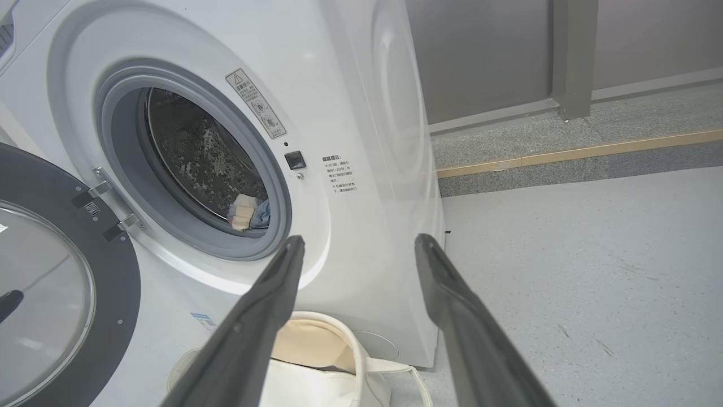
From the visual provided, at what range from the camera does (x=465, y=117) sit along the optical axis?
3.765ft

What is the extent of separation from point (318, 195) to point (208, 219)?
0.317 m

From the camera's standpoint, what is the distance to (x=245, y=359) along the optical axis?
0.209 ft

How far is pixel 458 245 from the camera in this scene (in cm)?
79.6

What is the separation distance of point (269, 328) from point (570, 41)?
3.805ft

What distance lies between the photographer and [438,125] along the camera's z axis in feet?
3.852

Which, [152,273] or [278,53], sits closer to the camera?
[278,53]

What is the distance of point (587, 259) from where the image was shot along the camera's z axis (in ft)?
2.102

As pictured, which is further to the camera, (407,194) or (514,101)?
(514,101)

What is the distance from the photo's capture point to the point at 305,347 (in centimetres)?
51.4

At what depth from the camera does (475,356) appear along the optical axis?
6.7cm

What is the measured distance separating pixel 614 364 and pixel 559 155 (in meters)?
0.594

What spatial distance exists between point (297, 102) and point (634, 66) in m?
1.196

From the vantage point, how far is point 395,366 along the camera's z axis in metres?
0.402

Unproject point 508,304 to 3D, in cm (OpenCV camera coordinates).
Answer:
(32.8, 23.1, 60.9)

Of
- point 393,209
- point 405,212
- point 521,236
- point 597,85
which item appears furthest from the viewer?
point 597,85

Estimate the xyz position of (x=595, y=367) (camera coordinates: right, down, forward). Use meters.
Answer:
(0.409, 0.292, 0.461)
